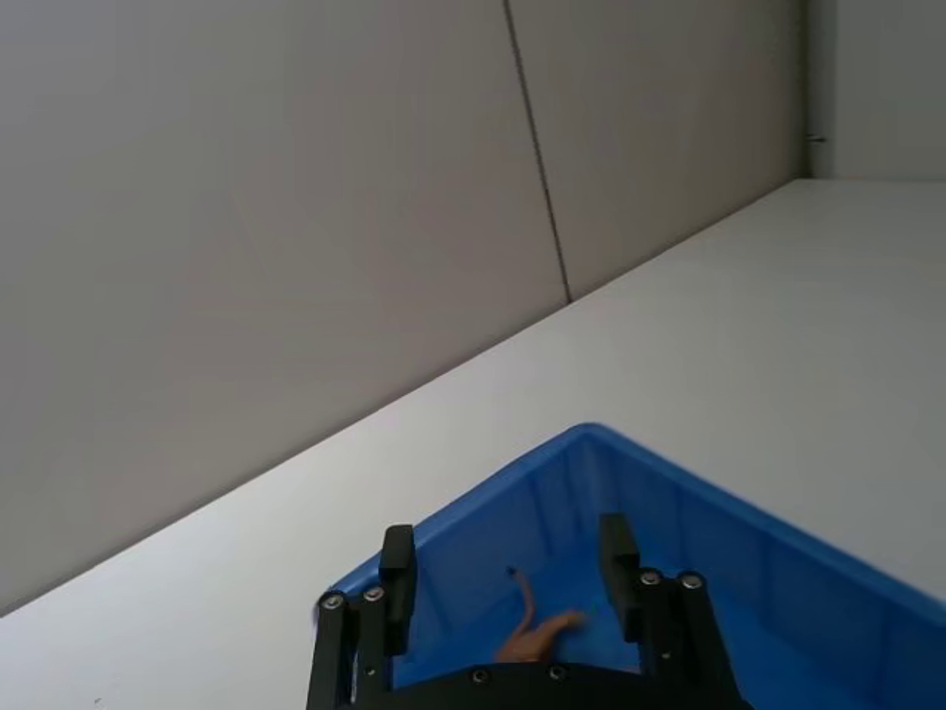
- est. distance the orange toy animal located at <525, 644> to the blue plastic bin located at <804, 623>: 12 cm
